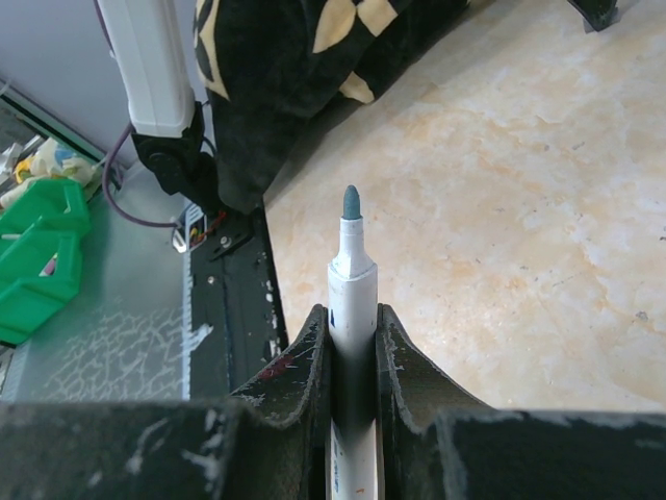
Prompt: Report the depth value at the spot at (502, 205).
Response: 37.0 cm

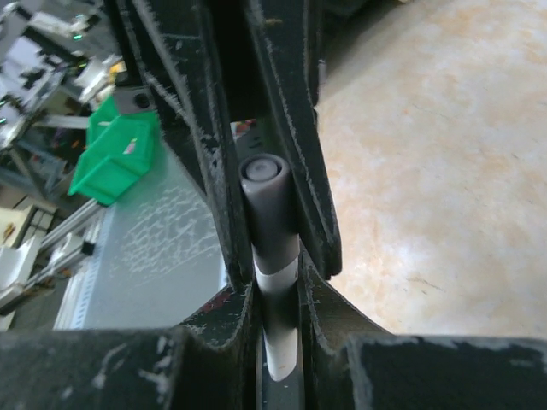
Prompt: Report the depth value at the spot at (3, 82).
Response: 297.4 cm

